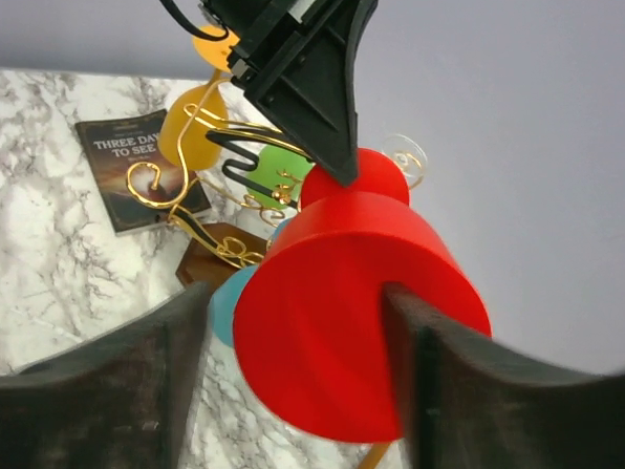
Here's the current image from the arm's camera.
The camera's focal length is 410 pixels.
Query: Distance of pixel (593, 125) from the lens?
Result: 520 millimetres
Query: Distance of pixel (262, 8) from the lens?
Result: 236 millimetres
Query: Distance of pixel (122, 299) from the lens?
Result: 548 millimetres
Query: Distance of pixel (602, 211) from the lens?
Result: 524 millimetres
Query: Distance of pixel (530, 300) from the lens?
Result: 618 millimetres
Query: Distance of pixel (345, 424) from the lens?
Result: 147 millimetres
